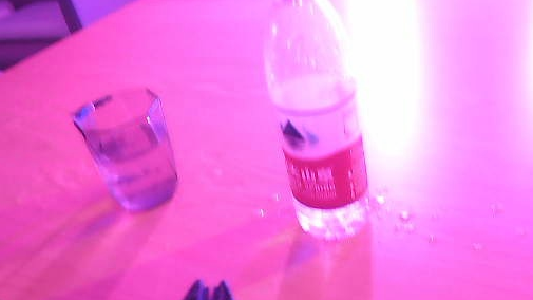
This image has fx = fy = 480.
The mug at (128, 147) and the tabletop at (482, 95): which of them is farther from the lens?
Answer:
The tabletop.
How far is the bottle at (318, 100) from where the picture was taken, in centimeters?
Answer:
~34 cm.
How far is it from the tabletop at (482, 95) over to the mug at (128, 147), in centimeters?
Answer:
~39 cm.
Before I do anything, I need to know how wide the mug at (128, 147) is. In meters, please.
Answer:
~0.07 m.
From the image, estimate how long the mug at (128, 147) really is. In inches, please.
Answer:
~5 in.
